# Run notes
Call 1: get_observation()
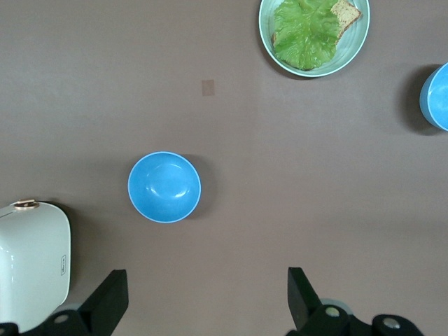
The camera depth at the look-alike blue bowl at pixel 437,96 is 20.1 in.
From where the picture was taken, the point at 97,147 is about 21.4 in away.
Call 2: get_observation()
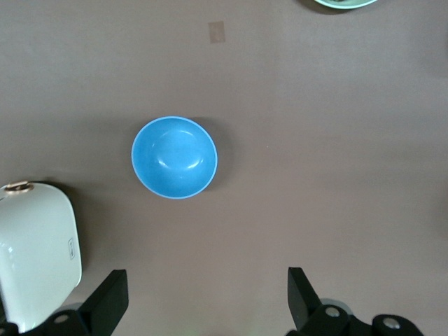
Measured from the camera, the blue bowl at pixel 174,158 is 18.7 in away.
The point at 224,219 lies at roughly 20.6 in from the camera.
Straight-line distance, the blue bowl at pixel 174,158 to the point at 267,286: 13.3 in.
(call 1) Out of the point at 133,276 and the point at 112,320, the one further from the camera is the point at 133,276.
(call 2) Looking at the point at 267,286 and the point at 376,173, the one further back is the point at 267,286.
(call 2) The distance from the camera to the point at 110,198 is 20.0 in.
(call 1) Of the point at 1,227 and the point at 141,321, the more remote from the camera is the point at 141,321.
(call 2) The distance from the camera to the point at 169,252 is 21.5 in.
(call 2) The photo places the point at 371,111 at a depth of 18.0 in.
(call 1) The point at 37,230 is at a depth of 18.7 in.
